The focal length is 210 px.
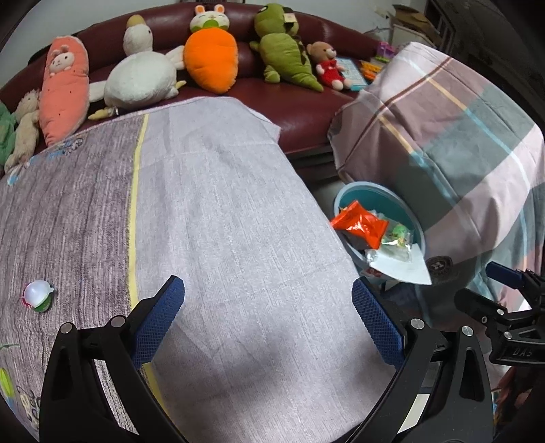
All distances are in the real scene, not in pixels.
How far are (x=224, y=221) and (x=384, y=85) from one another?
20.36 inches

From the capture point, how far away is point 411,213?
412 mm

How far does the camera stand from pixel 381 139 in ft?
1.432

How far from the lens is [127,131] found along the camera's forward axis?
1.205 feet

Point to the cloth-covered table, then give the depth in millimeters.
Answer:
(221, 211), 270 millimeters

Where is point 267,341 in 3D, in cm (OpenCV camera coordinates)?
(0.0, 11.9, 18.3)

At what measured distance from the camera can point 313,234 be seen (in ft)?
0.876

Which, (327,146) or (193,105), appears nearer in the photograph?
(193,105)

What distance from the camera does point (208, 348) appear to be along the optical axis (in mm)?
171

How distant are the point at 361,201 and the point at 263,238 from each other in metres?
0.327

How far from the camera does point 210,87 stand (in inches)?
27.72

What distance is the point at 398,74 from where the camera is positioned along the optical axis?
1.217 ft

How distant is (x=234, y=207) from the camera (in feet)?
0.911

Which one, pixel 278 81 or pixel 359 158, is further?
pixel 278 81

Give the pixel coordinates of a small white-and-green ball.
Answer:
(37, 295)

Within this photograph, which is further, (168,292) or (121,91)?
(121,91)

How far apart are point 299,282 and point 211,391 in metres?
0.152

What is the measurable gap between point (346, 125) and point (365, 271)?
437 mm

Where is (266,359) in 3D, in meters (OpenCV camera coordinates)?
(0.000, 0.134, 0.172)
